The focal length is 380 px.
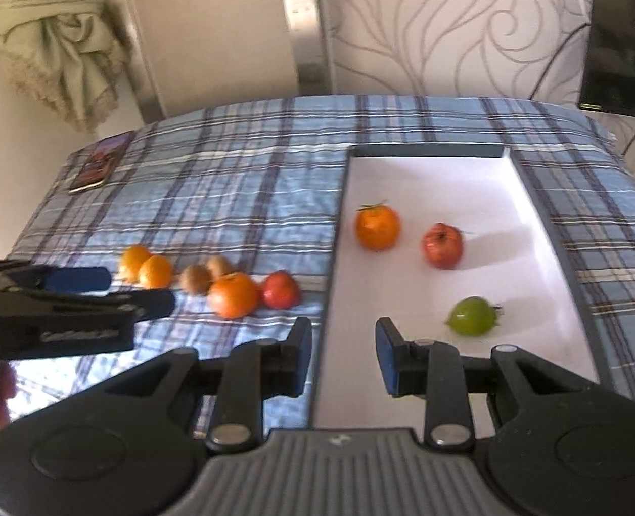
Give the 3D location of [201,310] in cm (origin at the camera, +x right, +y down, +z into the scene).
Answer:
(-9.6, 4.4, 29.9)

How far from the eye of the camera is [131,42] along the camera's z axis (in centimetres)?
54.6

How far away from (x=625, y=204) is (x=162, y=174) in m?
0.575

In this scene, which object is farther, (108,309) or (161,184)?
(161,184)

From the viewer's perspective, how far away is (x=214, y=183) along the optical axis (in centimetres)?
43.2

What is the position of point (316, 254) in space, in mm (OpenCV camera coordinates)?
(-1, -3, 325)

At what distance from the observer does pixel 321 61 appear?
0.553 meters

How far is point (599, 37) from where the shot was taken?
395 millimetres

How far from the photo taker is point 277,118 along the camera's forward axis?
1.654ft

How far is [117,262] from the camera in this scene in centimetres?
35.8

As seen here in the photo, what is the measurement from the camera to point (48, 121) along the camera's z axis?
54.3cm

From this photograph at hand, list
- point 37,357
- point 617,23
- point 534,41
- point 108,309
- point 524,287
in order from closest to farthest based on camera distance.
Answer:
point 37,357
point 108,309
point 524,287
point 617,23
point 534,41

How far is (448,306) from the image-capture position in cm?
26.1

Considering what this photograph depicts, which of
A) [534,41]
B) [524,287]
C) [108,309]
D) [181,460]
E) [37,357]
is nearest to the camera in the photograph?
[181,460]

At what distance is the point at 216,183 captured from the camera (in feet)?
1.414

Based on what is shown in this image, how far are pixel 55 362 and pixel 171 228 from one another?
0.188m

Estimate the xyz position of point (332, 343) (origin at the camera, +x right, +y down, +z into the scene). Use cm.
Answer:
(1.0, 5.9, 25.4)

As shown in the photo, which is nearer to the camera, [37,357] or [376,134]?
[37,357]

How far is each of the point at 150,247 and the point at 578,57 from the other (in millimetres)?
758

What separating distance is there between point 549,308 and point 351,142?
1.021ft

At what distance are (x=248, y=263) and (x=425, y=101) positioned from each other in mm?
352

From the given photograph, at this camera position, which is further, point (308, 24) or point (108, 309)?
point (308, 24)

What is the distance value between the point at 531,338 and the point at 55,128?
798mm
